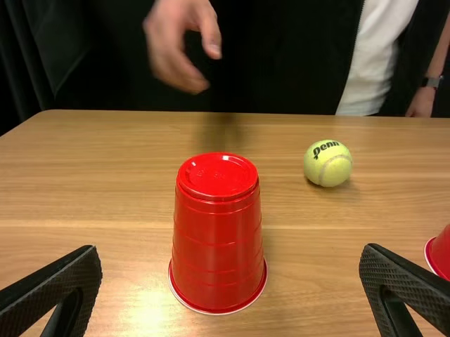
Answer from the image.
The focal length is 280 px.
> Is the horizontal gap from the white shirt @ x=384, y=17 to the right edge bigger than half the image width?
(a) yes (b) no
(b)
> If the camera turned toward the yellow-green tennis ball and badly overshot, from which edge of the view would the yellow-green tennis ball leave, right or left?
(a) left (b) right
(a)
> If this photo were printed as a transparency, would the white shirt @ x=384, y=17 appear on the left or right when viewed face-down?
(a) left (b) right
(a)
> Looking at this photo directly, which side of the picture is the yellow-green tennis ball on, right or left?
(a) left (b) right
(b)
